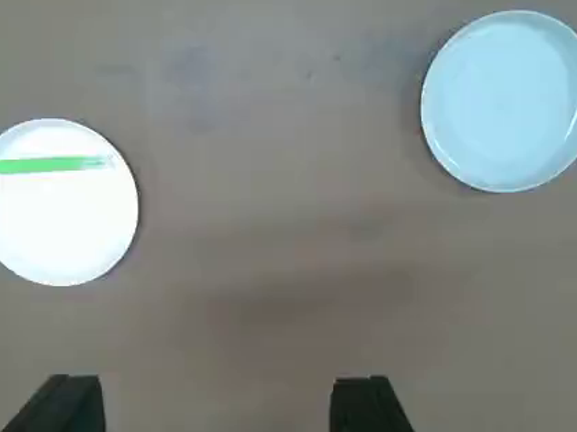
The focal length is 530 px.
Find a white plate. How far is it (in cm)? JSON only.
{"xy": [54, 227], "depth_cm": 59.4}
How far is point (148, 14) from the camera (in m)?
0.560
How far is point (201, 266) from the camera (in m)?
0.602
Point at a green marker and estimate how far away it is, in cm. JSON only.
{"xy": [51, 165], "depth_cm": 58.3}
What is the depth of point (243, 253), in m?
0.598
